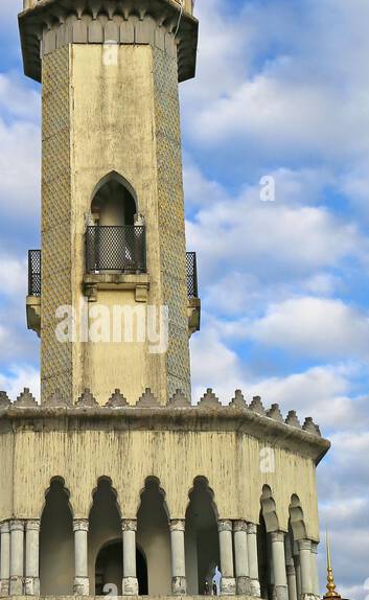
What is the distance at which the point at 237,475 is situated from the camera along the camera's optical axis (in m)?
30.8

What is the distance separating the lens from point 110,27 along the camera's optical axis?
37.7 metres

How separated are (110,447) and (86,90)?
1151cm

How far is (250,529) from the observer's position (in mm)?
30540

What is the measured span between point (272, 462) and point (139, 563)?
4.40 metres

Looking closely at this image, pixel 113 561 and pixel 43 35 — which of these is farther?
pixel 43 35

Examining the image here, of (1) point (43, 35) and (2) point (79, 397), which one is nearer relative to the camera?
(2) point (79, 397)

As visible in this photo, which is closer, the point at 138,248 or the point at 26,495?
the point at 26,495

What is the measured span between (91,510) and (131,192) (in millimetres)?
9554

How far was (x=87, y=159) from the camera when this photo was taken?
118 ft

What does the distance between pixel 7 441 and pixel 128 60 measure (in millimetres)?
12761

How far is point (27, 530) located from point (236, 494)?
5111 millimetres

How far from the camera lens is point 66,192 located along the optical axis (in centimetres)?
3567

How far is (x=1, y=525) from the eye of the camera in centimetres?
2996

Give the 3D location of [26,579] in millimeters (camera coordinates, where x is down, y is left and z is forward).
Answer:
(6558, 3696, 29348)

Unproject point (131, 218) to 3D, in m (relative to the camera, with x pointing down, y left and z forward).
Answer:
(-2.33, 1.54, 36.80)

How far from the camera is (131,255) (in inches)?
1389

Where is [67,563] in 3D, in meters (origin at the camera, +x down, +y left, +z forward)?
(6.58, 2.91, 31.29)

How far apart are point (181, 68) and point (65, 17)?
5065 mm

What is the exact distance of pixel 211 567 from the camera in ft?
118

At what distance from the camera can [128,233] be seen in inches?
1403
